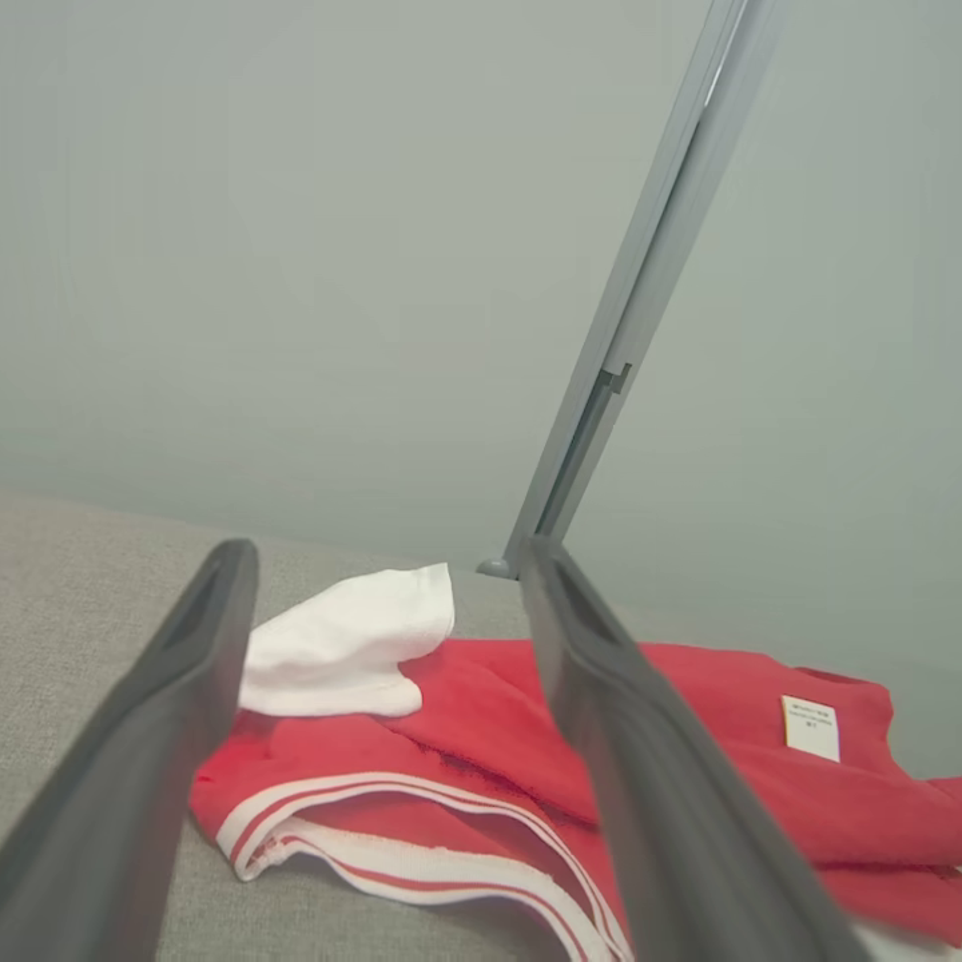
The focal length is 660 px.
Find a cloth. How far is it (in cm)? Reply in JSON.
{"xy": [325, 652], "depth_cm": 28.1}
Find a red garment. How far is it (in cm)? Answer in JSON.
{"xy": [437, 799], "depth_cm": 25.5}
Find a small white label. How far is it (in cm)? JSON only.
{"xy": [811, 719], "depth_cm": 31.9}
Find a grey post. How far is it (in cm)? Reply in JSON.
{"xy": [728, 71], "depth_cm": 59.5}
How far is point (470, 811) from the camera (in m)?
0.256
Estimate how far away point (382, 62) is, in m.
0.557
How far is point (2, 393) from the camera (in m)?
0.647
